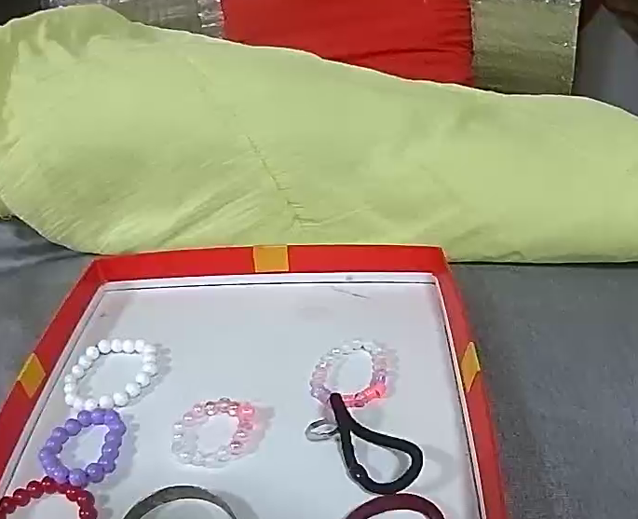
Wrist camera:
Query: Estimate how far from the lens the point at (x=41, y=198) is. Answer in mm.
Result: I'd estimate 463mm.
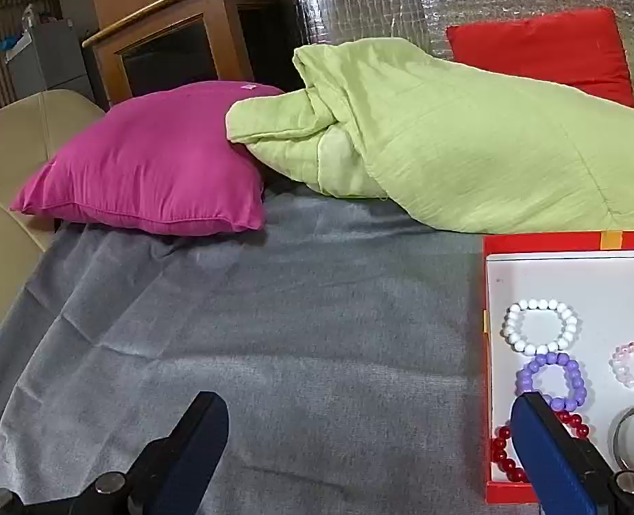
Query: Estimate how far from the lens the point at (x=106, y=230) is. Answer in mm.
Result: I'd estimate 603mm.
